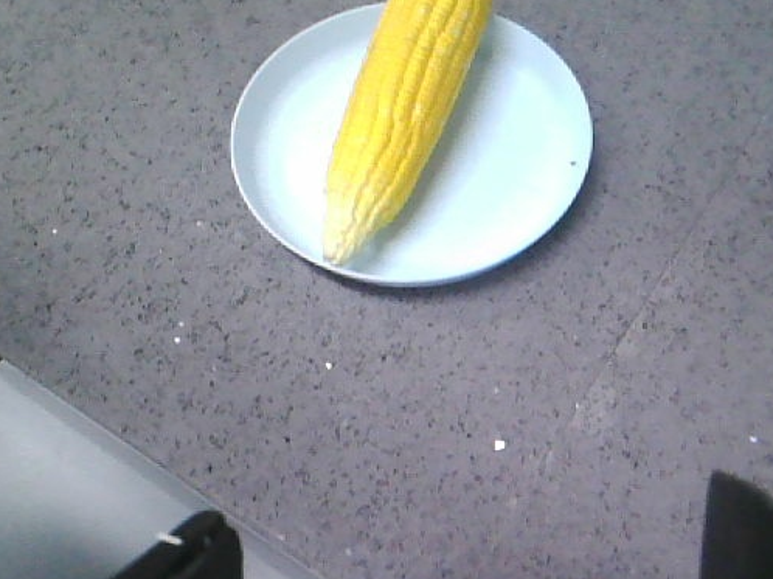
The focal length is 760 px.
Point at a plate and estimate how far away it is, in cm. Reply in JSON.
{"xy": [506, 168], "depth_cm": 40.3}
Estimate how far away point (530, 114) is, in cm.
41.7
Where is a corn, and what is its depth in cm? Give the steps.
Position in the image: (427, 36)
Edge pixels: (348, 104), (436, 140)
Size in the image = sqrt((436 - 348)**2 + (140 - 104)**2) = 95 px
Physical size ~ 4.5 cm
Depth = focal length * physical size / size in the image = 760 * 4.5 / 95 = 36.0 cm
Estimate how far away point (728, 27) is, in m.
0.451
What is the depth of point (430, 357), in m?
0.359
